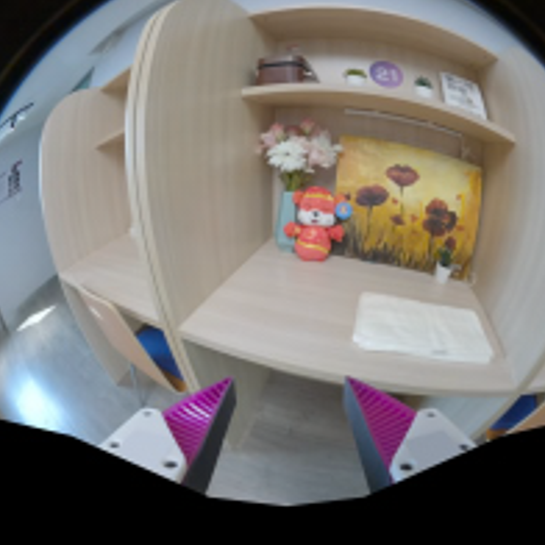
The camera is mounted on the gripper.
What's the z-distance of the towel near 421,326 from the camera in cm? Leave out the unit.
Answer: 44.8
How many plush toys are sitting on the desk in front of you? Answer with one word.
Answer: One
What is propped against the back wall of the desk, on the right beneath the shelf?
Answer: It is a picture of dark red poppy-like flowers on a yellow background.
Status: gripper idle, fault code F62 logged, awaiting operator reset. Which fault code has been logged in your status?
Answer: Fault code F62
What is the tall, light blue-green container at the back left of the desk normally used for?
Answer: It is a vase, normally used for holding flowers.
